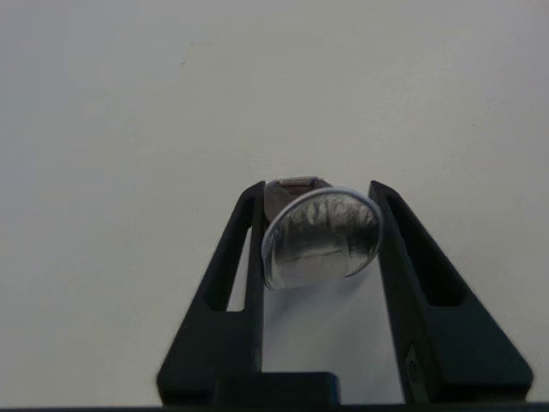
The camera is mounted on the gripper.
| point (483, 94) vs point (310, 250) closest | point (310, 250) |
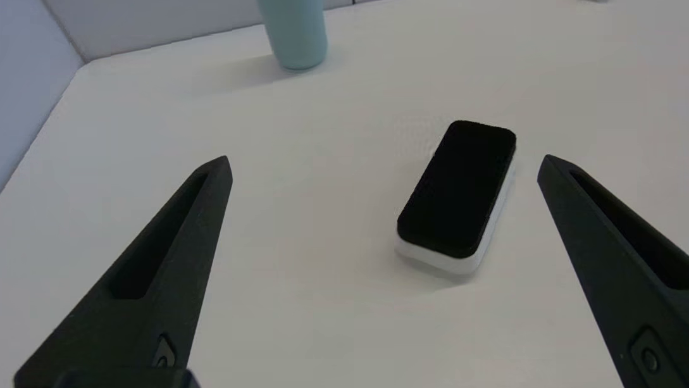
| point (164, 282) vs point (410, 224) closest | point (164, 282) |
